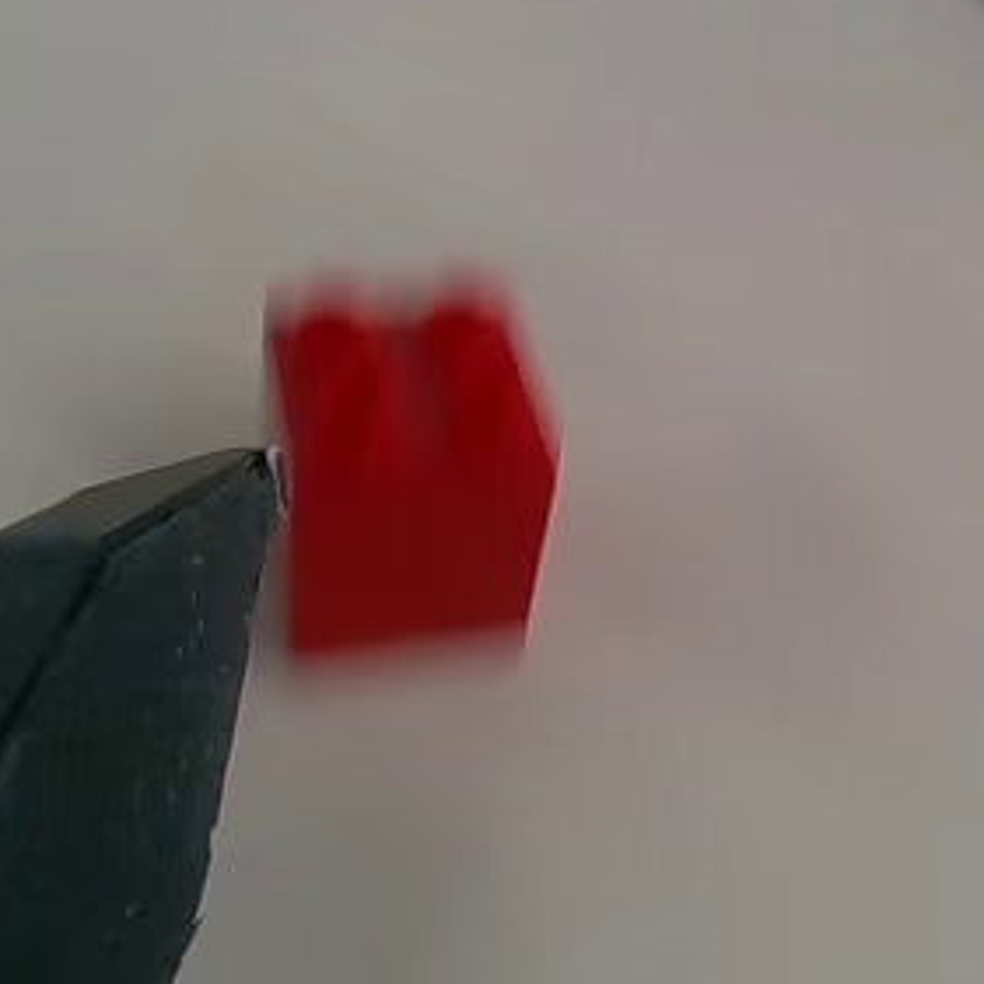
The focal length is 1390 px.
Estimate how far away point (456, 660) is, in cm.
17.6
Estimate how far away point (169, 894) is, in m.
0.08
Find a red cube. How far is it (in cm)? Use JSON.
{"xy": [421, 463], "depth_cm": 15.3}
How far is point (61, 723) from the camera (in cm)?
6.7
